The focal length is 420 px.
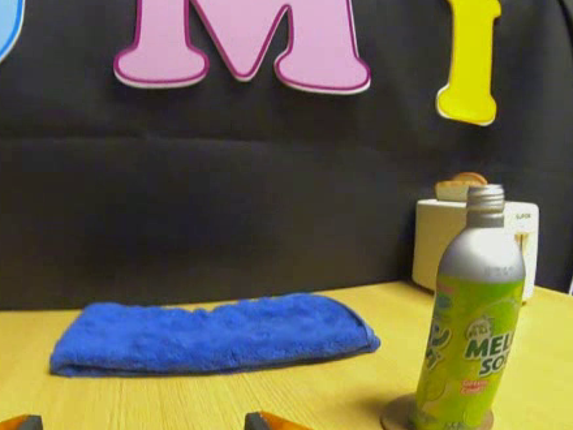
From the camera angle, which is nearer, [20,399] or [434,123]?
[20,399]

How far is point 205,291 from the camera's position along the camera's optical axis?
1.955 ft

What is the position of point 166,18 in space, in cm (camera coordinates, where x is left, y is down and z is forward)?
(13.5, -29.1, 47.2)

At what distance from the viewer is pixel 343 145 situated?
2.044 feet

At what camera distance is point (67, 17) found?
1.390 feet

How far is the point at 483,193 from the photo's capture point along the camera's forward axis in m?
0.249

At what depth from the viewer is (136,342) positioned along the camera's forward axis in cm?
40.1

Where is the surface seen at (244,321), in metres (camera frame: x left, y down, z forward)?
(0.047, 0.145, 0.488)

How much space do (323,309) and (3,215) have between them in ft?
1.459

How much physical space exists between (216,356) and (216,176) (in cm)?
27.8

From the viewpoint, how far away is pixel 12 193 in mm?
453

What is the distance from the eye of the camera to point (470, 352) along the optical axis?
9.58 inches

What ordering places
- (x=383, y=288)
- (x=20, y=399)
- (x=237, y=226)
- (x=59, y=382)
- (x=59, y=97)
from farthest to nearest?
(x=383, y=288) > (x=237, y=226) > (x=59, y=97) > (x=59, y=382) > (x=20, y=399)

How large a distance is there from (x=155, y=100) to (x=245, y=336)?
1.135 ft

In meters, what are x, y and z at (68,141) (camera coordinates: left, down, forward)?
(0.269, -0.111, 0.467)

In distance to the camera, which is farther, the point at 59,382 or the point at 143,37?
the point at 143,37

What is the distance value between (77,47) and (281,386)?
50.2 centimetres

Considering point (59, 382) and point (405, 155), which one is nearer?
point (59, 382)

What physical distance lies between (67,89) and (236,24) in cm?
24.6

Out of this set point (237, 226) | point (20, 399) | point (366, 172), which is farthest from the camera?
point (366, 172)

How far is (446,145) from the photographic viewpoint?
70.5 cm

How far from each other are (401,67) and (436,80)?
82 mm

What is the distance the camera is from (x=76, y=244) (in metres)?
0.507
